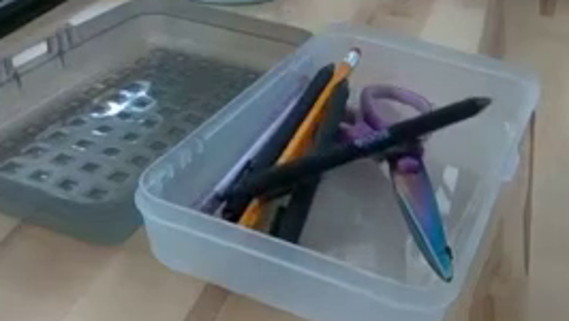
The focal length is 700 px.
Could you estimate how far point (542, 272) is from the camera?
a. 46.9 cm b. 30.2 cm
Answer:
b
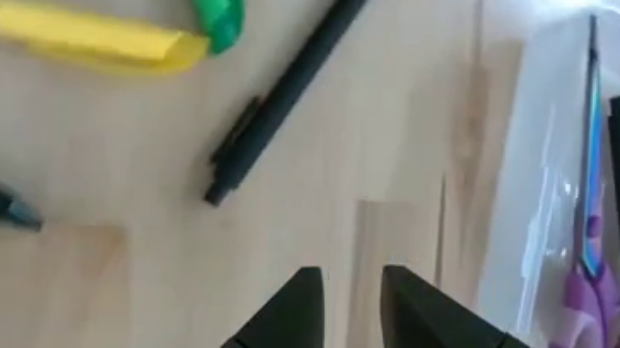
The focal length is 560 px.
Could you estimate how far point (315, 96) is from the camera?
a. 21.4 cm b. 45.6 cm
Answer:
a
